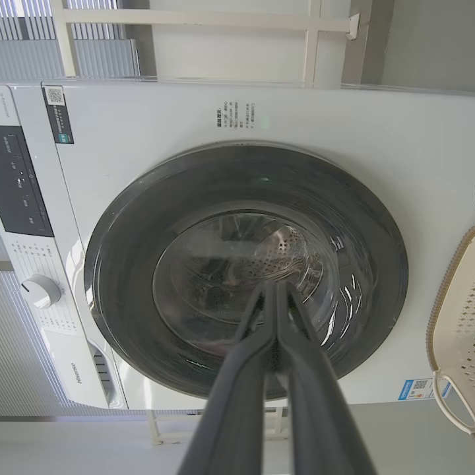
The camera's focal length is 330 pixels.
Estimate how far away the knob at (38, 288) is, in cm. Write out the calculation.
Physical span: about 5.1 cm
Edge pixels: (30, 277), (50, 305)
Span in pixels = sqrt((50 - 30)^2 + (305 - 277)^2) = 34 px
Depth = focal length * physical span / span in pixels = 330 * 5.1 / 34 = 49.5 cm
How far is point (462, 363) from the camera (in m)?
0.524
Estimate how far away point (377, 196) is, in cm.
44.1
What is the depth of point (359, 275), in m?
0.474
